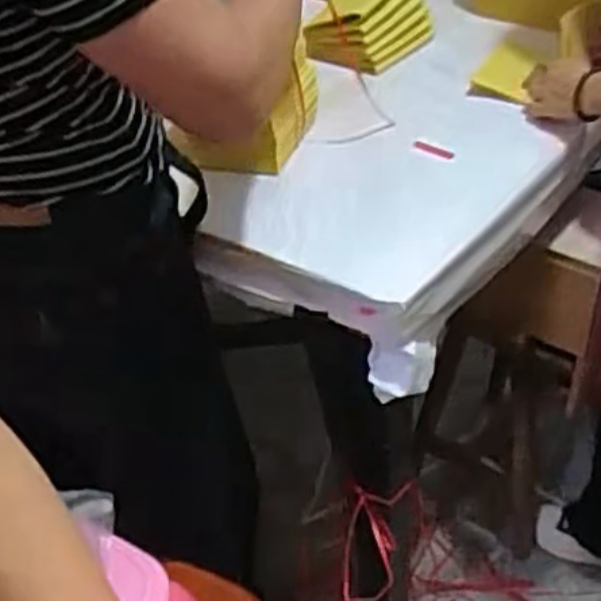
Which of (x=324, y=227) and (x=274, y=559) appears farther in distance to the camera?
(x=274, y=559)

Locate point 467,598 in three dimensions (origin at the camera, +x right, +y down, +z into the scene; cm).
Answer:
(28.6, 51.0, 151.6)

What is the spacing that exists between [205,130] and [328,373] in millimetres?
901

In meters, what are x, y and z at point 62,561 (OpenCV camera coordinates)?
(-0.096, 0.106, 0.374)

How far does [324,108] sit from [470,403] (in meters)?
0.696

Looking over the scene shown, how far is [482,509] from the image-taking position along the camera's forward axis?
1.628m

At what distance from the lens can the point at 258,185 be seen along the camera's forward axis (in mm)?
1091

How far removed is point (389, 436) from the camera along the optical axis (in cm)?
166.3

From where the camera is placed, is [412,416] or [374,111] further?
[412,416]

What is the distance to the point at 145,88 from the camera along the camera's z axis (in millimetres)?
775

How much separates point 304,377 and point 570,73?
2.493 feet

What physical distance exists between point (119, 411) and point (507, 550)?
821mm

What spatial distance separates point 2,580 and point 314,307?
60.9cm

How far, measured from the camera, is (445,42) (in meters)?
1.343

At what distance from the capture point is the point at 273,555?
1.500 m

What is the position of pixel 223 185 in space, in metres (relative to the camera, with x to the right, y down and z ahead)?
(-0.088, -0.133, 1.120)

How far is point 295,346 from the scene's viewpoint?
1.653 meters

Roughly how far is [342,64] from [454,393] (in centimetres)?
65.7

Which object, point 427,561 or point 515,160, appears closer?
point 515,160

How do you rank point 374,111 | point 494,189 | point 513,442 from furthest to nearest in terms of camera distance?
point 513,442 > point 374,111 > point 494,189

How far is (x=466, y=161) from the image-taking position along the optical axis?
1108 mm

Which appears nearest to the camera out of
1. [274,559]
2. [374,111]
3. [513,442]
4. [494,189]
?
[494,189]

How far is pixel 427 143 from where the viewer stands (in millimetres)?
1123
